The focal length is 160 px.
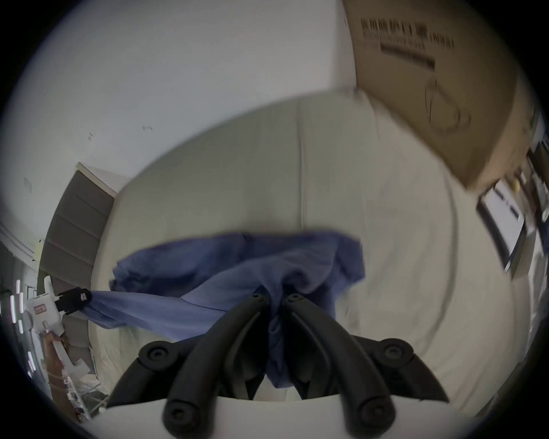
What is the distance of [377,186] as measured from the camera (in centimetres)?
23.5

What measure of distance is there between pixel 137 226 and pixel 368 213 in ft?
2.005

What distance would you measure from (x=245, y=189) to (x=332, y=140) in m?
0.217

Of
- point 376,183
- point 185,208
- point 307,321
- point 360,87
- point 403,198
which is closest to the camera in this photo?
point 307,321

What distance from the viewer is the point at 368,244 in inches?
7.85

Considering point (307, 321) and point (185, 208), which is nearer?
point (307, 321)

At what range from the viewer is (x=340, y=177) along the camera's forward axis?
0.867 feet

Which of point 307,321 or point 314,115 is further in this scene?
point 314,115

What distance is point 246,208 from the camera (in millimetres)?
291

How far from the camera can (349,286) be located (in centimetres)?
18.2

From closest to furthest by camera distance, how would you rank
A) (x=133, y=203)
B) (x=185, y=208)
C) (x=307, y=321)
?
(x=307, y=321) < (x=185, y=208) < (x=133, y=203)

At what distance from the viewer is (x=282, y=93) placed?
0.527m

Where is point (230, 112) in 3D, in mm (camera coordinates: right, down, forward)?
(-179, -443, 565)

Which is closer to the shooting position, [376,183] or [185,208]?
[376,183]

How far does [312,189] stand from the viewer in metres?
0.269

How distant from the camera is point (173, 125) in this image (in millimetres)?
545

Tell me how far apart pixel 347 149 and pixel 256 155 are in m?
0.203

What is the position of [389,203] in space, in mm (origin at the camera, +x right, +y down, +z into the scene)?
(182, -27, 215)

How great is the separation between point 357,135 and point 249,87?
0.467 metres

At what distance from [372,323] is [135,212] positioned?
0.710 m

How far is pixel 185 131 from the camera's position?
58.8 cm

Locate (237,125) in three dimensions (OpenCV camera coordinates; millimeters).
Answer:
(-122, -313, 475)

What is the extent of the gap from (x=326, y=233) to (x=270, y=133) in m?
0.307
